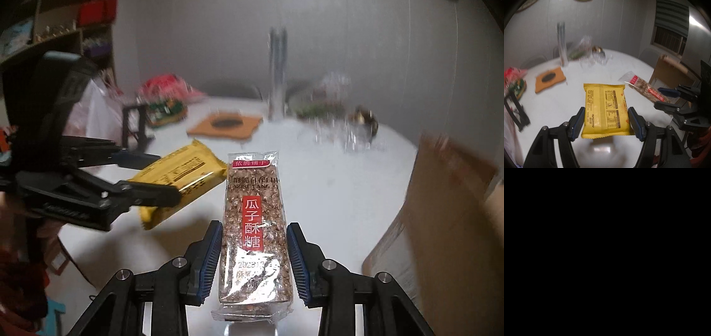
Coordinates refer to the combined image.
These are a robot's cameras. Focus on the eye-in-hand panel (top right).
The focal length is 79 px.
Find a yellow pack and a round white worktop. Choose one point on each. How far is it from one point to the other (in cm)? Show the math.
Yellow pack: pixel (605, 110), depth ≈ 11.3 cm
Round white worktop: pixel (558, 103), depth ≈ 25.2 cm
Gap across the image ≈ 18.1 cm
Depth gap = 25.2 - 11.3 = 13.9 cm
Total distance = √(gap across the image² + depth gap²) = √(18.1² + 13.9²) = 22.8 cm
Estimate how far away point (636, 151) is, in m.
0.15
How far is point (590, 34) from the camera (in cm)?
95.0
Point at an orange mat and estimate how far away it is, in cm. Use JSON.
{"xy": [549, 78], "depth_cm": 33.9}
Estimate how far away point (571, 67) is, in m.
0.45
